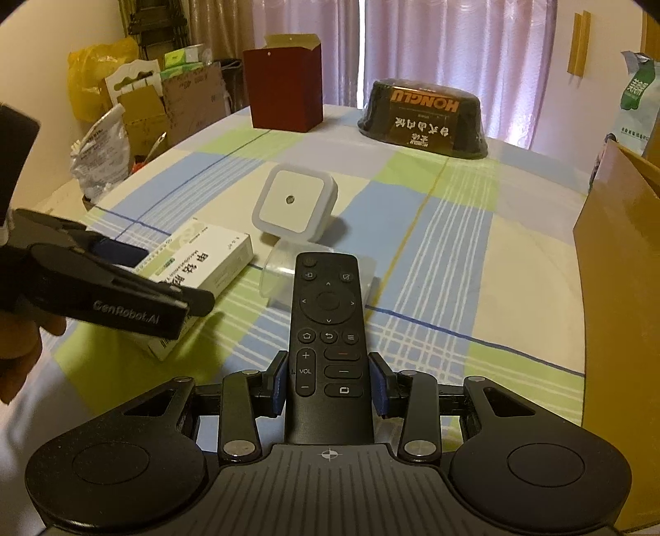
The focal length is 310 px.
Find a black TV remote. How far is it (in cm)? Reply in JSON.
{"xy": [328, 397], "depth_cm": 11.6}
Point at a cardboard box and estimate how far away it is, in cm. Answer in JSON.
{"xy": [283, 73], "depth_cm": 37.9}
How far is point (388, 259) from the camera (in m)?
0.25
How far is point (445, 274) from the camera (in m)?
0.24
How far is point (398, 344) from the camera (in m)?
0.20
